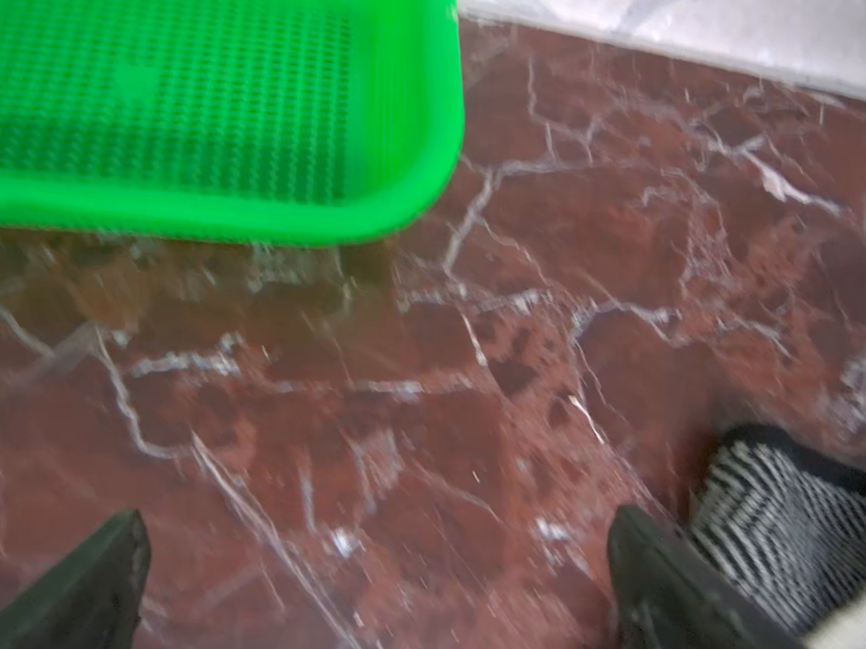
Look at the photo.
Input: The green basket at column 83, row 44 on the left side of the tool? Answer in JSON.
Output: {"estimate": true}
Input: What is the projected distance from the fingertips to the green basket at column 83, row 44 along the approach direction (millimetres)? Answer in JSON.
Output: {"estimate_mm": 269}
